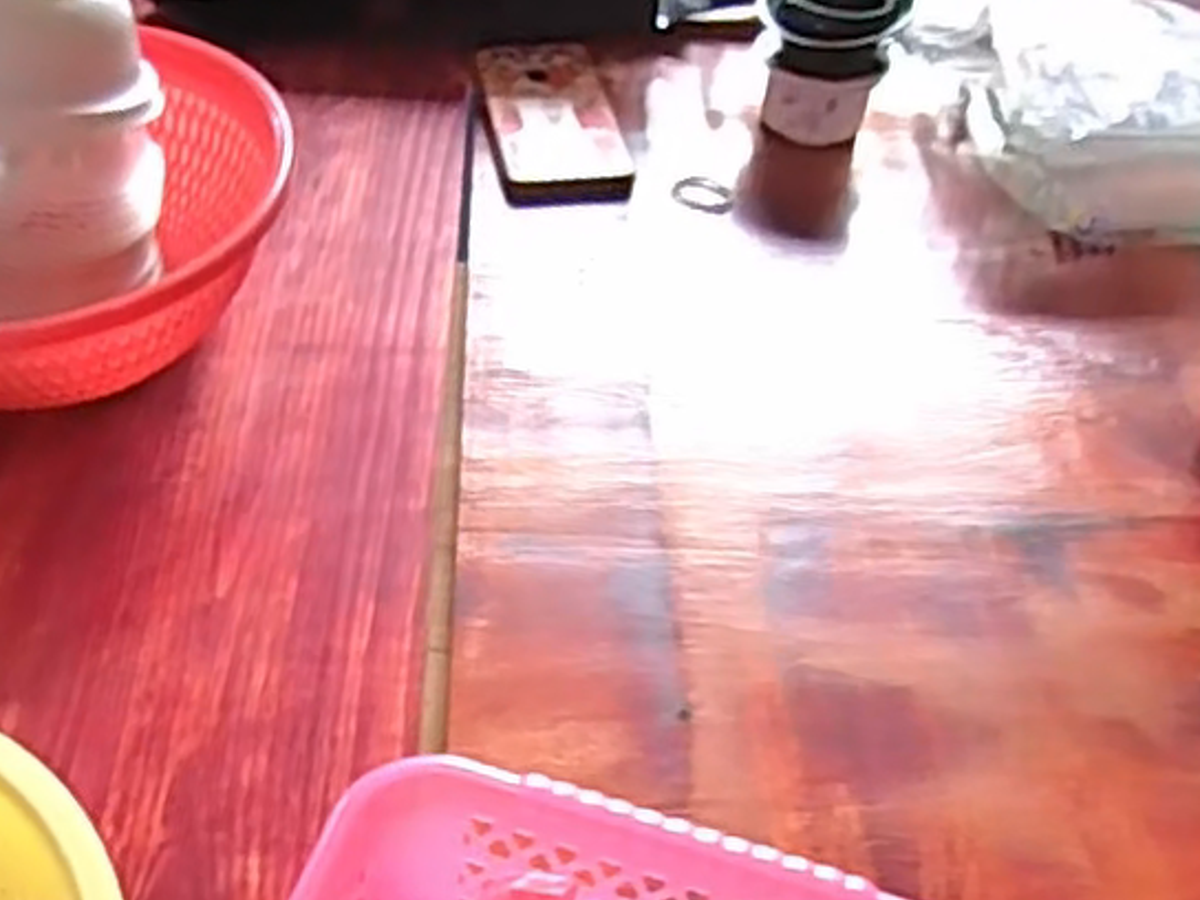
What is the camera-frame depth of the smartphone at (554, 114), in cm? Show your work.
Edge pixels: (482, 122), (620, 123)
Real span parallel to the image plane: about 8.4 cm
Span in the image = sqrt((620 - 482)^2 + (123 - 122)^2) = 138 px
Focal length: about 1380 px
Distance = focal length * real span / span in the image = 1380 * 8.4 / 138 = 84.0 cm
